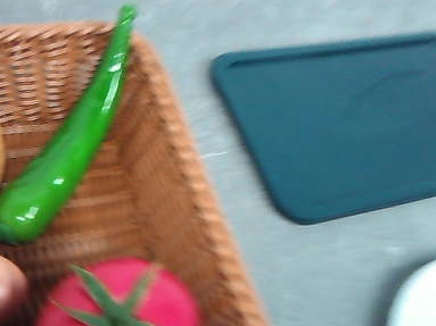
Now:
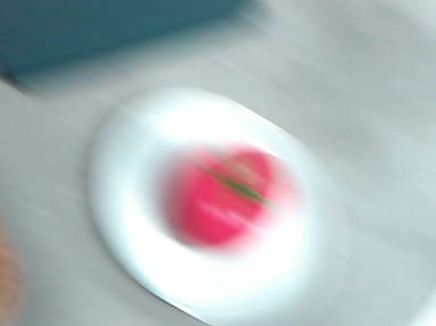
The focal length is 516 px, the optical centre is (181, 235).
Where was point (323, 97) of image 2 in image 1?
out of view
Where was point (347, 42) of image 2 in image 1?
out of view
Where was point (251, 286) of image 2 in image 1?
out of view
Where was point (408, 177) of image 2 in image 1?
out of view
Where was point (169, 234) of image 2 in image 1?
out of view
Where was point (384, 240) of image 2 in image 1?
out of view
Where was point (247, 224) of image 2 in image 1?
out of view
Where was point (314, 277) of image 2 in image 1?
out of view
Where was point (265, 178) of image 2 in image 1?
out of view
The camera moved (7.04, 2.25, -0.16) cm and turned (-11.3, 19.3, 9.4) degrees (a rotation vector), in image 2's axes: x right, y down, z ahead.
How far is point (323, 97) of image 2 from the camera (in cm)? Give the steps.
Match in image 1: out of view, so can't triangulate
Depth by eye ~ 50.3 cm
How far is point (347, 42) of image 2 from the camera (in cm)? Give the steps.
Match in image 1: out of view, so can't triangulate
Depth by eye ~ 54.9 cm
